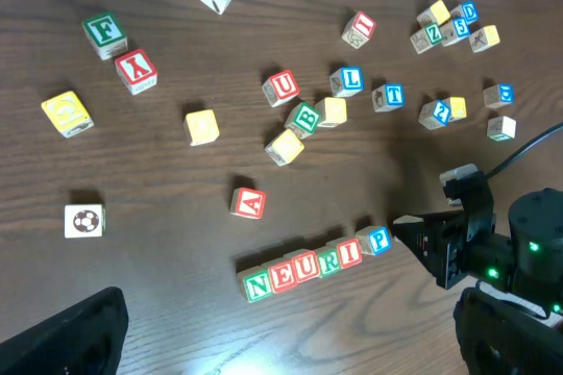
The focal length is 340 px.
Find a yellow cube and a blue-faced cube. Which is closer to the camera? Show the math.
Yellow cube: at (200, 126), depth ≈ 36.4 cm
Blue-faced cube: at (346, 82), depth ≈ 43.6 cm
Depths: 36.4 < 43.6
Closer to the camera: yellow cube
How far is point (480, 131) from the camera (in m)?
0.565
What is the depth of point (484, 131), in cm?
56.9
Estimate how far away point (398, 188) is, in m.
0.493
